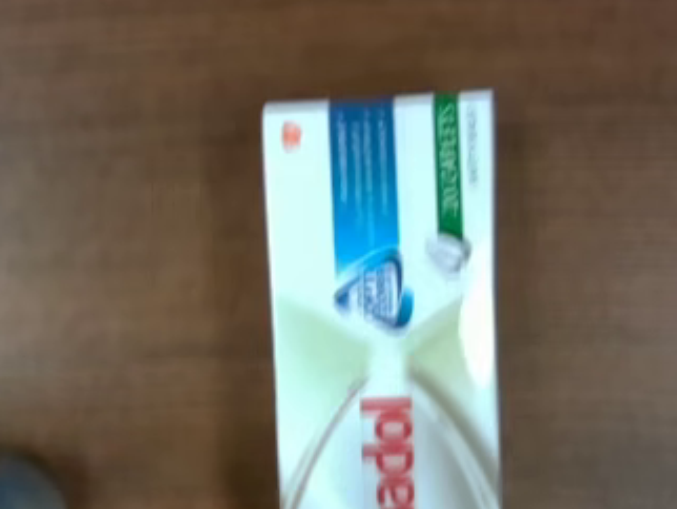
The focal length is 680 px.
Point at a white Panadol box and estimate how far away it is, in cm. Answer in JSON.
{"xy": [383, 352], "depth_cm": 15.9}
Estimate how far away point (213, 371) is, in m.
0.181
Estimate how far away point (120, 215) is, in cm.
17.9
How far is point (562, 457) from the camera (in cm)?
18.0
